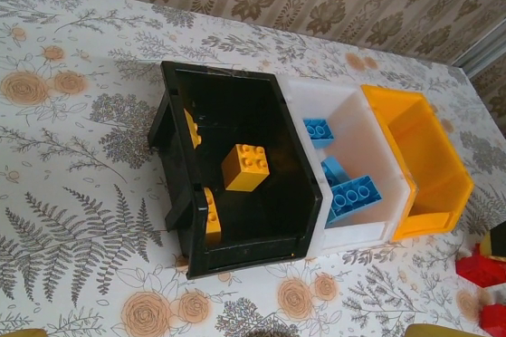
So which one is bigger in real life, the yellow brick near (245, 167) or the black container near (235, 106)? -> the black container
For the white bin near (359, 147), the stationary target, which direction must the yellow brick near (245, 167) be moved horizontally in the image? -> right
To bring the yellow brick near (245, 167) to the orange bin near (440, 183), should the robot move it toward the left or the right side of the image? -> right
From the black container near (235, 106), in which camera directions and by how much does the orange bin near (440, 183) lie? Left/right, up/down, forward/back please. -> right by 26.3 cm; down by 7.4 cm; forward by 7.4 cm
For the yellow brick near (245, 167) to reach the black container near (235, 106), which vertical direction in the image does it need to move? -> up
